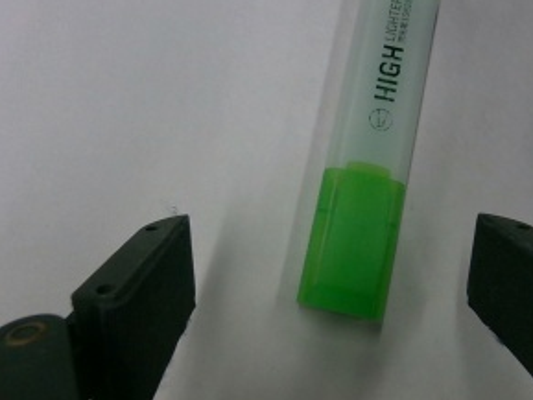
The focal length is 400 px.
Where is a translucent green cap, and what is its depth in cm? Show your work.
Pixel: (351, 253)
Edges: (339, 313), (370, 165)
Apparent size = √((370 - 339)² + (313 - 165)²) = 151 px
Real size ≈ 4.2 cm
Depth = focal length · real size / apparent size = 400 · 4.2 / 151 = 11.1 cm
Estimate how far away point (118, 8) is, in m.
0.14
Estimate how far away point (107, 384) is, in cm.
6.3
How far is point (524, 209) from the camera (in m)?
0.13
